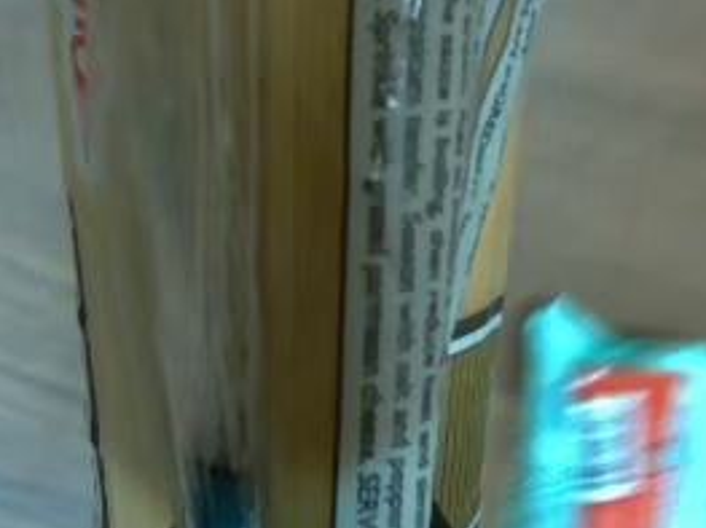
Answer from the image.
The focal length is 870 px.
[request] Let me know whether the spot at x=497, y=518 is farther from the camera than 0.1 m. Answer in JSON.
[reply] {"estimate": true}
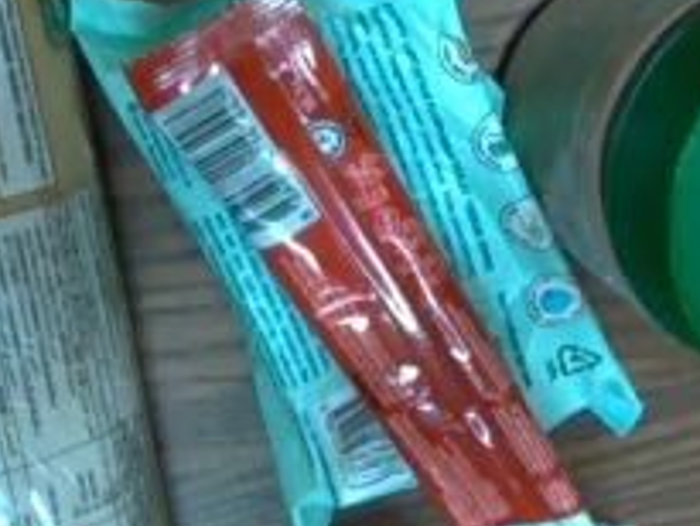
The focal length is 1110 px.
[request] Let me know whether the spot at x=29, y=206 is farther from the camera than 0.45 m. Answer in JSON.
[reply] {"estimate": false}
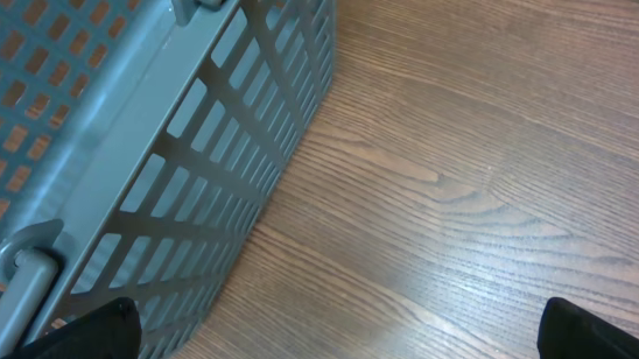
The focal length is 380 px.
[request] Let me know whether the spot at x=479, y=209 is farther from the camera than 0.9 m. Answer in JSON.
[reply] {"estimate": false}
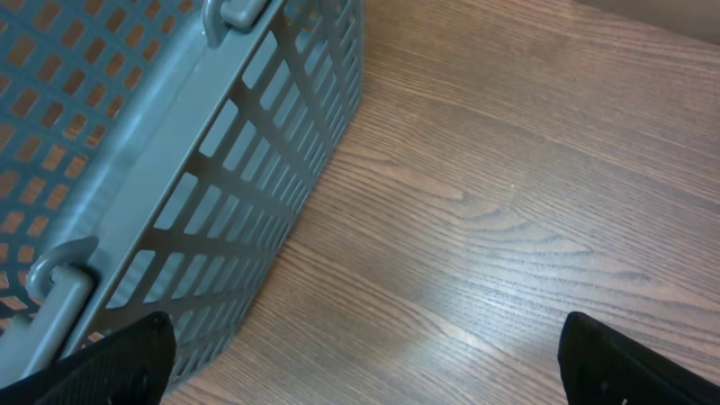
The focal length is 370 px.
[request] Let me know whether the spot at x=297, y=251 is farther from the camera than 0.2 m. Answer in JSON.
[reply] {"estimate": true}
